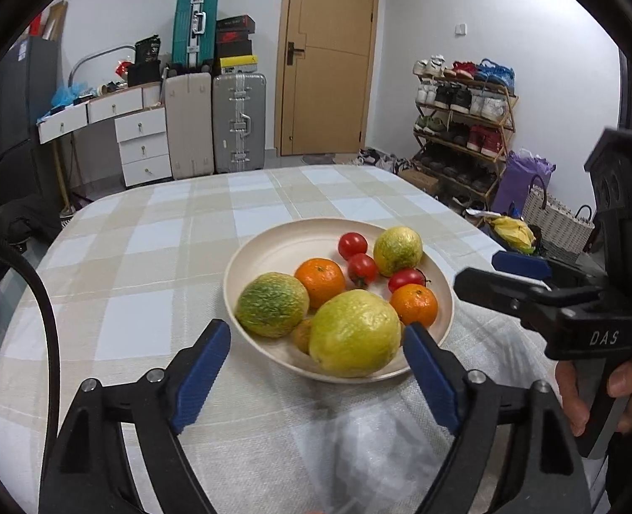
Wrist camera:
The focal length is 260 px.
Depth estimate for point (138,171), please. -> About 1565 millimeters
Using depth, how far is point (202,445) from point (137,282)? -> About 213 millimeters
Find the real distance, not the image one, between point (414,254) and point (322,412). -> About 185 millimeters
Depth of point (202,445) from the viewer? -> About 134 millimeters
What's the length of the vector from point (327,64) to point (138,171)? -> About 2268 millimeters
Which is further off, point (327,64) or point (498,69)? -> Point (327,64)
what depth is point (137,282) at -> About 260 millimeters
